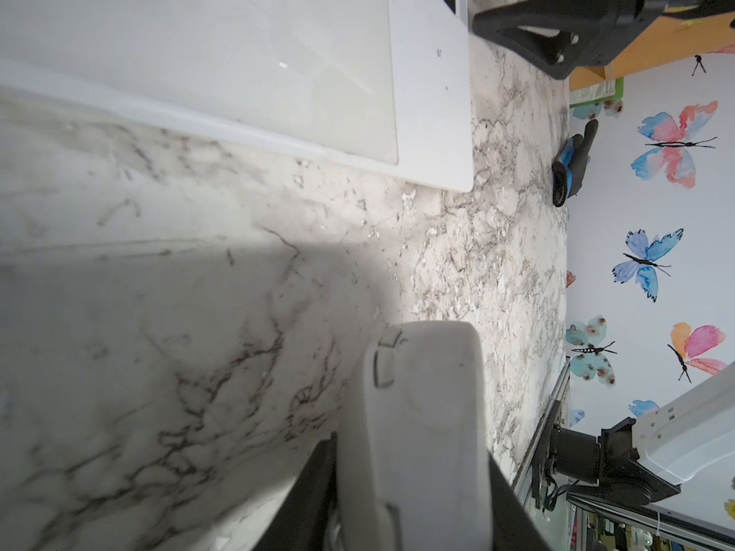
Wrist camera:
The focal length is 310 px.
Range to the spot at pixel 148,25?
(1) 72 mm
(2) 149 mm
(1) 72 mm
Range to the spot at pixel 244,441?
(1) 96 mm
(2) 198 mm
(1) 96 mm
Range to the spot at pixel 388,311?
(1) 148 mm
(2) 100 mm
(3) 46 mm
(4) 68 mm
(1) 148 mm
Range to the spot at pixel 629,275?
(1) 611 mm
(2) 1093 mm
(3) 342 mm
(4) 191 mm
(1) 611 mm
Range to the spot at pixel 525,316?
(1) 612 mm
(2) 358 mm
(3) 210 mm
(2) 358 mm
Range to the spot at pixel 697,345?
(1) 545 mm
(2) 342 mm
(3) 867 mm
(1) 545 mm
What depth does the camera see the spot at pixel 405,281 at?
(1) 159 mm
(2) 284 mm
(1) 159 mm
